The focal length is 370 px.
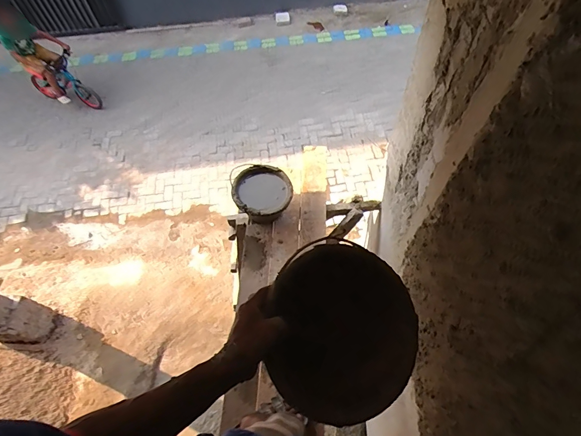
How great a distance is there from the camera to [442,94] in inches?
39.90

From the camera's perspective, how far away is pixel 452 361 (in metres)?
0.928

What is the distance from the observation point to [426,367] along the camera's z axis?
3.769 feet

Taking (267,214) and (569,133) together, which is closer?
(569,133)

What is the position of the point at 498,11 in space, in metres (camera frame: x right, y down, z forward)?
(0.406, -0.404, 0.716)

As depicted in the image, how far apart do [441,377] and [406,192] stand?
64.8 centimetres

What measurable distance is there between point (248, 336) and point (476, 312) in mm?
556

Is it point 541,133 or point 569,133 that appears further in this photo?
point 541,133

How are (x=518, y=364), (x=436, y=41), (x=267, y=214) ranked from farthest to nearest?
(x=267, y=214) → (x=436, y=41) → (x=518, y=364)

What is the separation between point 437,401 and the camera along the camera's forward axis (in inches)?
40.25

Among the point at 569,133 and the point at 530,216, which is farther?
the point at 530,216

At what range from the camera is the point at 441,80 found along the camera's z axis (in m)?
0.997

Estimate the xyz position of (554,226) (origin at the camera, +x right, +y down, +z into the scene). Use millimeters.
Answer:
(383, 12, 531)

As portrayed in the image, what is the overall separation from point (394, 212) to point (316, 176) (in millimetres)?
444

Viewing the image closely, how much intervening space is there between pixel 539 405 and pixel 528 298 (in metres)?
0.169

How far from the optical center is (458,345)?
90.1 centimetres

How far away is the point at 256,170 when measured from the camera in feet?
5.180

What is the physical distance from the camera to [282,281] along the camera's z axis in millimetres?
537

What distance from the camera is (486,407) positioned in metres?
0.751

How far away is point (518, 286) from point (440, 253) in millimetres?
363

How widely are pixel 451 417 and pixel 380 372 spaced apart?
1.760ft

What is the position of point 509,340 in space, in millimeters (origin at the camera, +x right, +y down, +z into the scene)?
(400, 224, 671)

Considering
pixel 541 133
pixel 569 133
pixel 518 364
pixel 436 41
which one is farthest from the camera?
pixel 436 41
